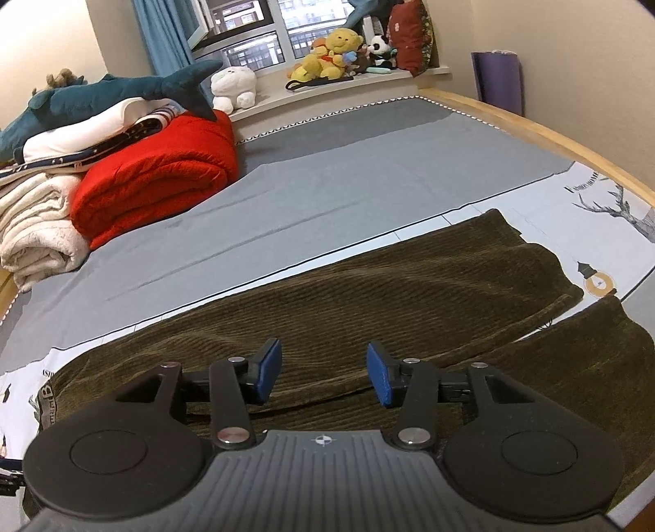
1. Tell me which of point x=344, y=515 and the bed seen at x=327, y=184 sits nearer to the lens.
point x=344, y=515
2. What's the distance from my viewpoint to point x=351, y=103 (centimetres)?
126.6
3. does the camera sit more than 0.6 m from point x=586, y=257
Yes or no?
no
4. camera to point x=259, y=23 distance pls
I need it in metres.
1.586
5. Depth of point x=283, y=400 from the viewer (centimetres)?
34.1
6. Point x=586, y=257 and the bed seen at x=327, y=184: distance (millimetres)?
603
